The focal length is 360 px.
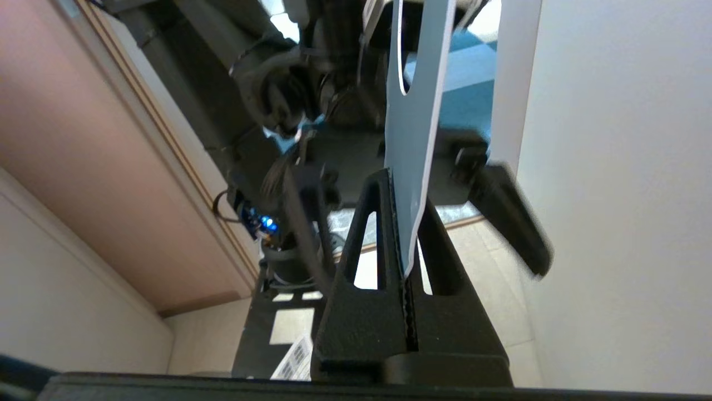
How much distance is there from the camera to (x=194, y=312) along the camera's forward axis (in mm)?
1223

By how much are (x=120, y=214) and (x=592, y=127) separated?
1.058 meters

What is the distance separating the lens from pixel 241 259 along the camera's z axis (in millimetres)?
1128

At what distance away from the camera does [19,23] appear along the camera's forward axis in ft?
2.139

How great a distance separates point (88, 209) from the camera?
905 millimetres

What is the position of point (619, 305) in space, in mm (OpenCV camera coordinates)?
(354, 140, 481)

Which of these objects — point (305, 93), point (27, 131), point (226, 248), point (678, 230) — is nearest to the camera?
point (305, 93)

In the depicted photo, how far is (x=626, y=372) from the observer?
47.1 centimetres

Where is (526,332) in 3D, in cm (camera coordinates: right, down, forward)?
(45.4, 35.2, 95.8)

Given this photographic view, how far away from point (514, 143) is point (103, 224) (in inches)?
46.13

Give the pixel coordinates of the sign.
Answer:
[414, 111]

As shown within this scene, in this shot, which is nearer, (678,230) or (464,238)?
(678,230)

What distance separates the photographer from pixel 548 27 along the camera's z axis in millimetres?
730

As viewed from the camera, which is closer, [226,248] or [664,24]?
[664,24]

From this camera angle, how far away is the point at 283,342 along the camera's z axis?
1.638 feet

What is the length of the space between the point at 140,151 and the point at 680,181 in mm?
962

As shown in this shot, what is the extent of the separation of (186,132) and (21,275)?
0.475 meters

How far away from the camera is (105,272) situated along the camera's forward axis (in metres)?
1.004
